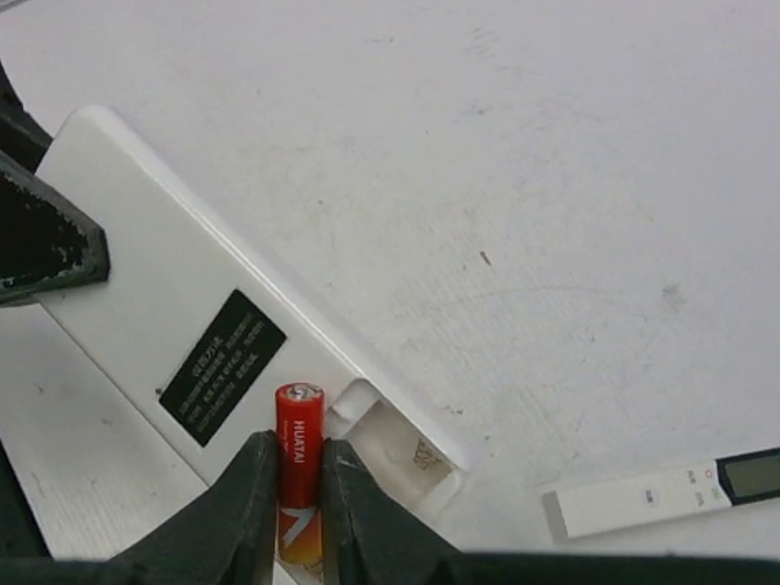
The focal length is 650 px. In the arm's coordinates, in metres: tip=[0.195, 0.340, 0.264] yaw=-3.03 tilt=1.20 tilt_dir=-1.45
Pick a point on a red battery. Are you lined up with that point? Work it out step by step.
Red battery: at (298, 446)
Spot straight below the gripper: (298, 451)
Gap right in the image ≈ 0.001 m
Gap up in the image ≈ -0.001 m
Image right, in the arm's axes = (cos(yaw), sin(yaw)) = (cos(-3.03), sin(-3.03)) = (-0.994, -0.111)
Image up, in the arm's axes = (-sin(yaw), cos(yaw)) = (0.111, -0.994)
Move = gap right × image right + gap up × image up = 0.001 × (-0.994, -0.111) + (-0.001) × (0.111, -0.994) = (-0.001, 0.001) m
Goal = tip + move = (0.195, 0.340) + (-0.001, 0.001) = (0.194, 0.341) m
Distance to move = √((-0.001)² + 0.001²) = 0.001 m
Lined up (within 0.02 m)? 0.001 < 0.02, so yes
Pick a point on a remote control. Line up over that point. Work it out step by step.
Remote control: at (141, 256)
Spot straight below the gripper: (298, 451)
Gap right in the image ≈ -0.037 m
Gap up in the image ≈ 0.045 m
Image right, in the arm's axes = (cos(yaw), sin(yaw)) = (cos(-3.03), sin(-3.03)) = (-0.994, -0.111)
Image up, in the arm's axes = (-sin(yaw), cos(yaw)) = (0.111, -0.994)
Move = gap right × image right + gap up × image up = -0.037 × (-0.994, -0.111) + 0.045 × (0.111, -0.994) = (0.042, -0.041) m
Goal = tip + move = (0.195, 0.340) + (0.042, -0.041) = (0.237, 0.299) m
Distance to move = √(0.042² + (-0.041)²) = 0.059 m
Lined up before moving (within 0.02 m)? 0.059 ≥ 0.02, so no
